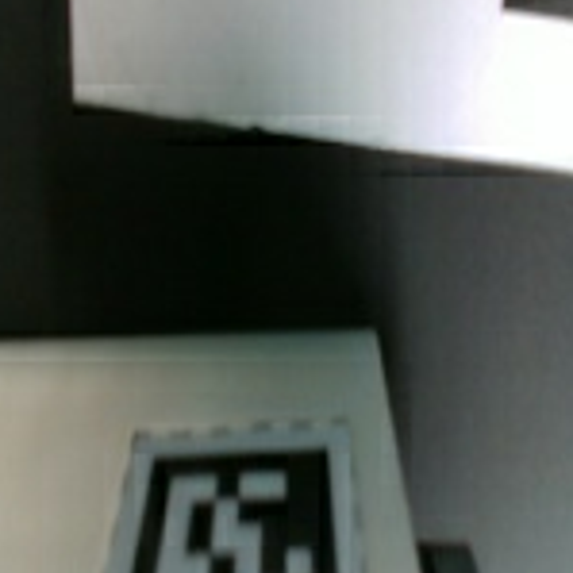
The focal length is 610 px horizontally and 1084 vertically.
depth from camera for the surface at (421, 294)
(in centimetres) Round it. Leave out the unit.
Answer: 9
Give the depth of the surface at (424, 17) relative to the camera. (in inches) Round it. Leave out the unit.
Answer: 3
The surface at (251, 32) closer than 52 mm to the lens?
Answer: nope
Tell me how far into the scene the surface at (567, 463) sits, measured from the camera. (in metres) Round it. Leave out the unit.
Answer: 0.09
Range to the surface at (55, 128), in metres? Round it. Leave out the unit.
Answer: 0.08
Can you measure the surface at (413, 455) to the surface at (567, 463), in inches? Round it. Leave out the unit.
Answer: 1
